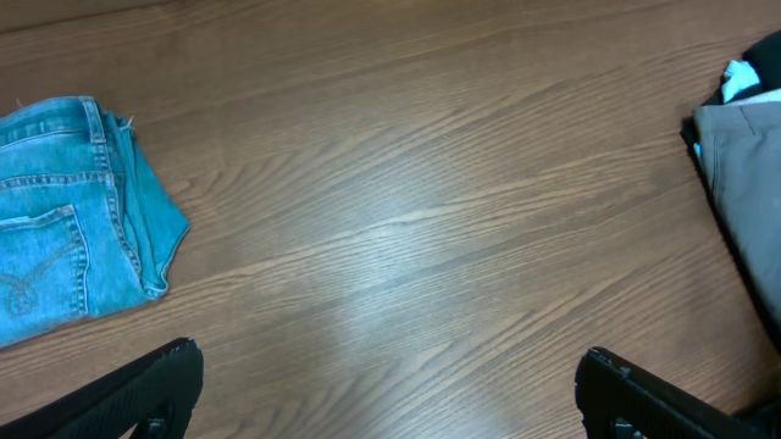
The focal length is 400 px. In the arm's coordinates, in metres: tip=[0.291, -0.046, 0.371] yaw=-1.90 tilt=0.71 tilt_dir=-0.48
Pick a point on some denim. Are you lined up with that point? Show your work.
Denim: at (93, 224)
Where the gripper would land if it went straight down: (346, 328)
Gap right in the picture ~ -0.266 m
Gap up in the picture ~ 0.099 m
Picture right, in the arm's axes = (cos(yaw), sin(yaw)) = (cos(-1.90), sin(-1.90)) = (-0.323, -0.946)
Picture up, in the arm's axes = (-sin(yaw), cos(yaw)) = (0.946, -0.323)
Move = gap right * picture right + gap up * picture up = -0.266 * (-0.323, -0.946) + 0.099 * (0.946, -0.323) = (0.180, 0.220) m
New position = tip + move = (0.291, -0.046) + (0.180, 0.220) = (0.471, 0.174) m
Length of the move = sqrt(0.180**2 + 0.220**2) = 0.284 m
Lined up (within 0.02 m)? 0.284 >= 0.02, so no
